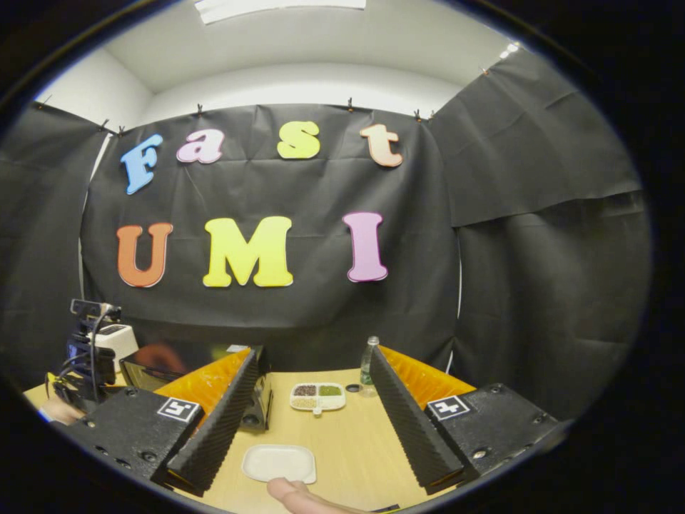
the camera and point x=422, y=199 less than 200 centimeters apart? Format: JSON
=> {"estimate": true}
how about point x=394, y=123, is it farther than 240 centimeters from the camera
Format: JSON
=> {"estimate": false}
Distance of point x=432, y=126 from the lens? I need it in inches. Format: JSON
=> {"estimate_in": 41.2}
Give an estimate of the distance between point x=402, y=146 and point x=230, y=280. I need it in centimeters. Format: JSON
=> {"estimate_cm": 108.3}
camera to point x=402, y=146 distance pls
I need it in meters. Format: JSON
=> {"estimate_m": 1.022}
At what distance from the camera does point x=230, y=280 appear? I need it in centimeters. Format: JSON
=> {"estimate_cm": 79.6}
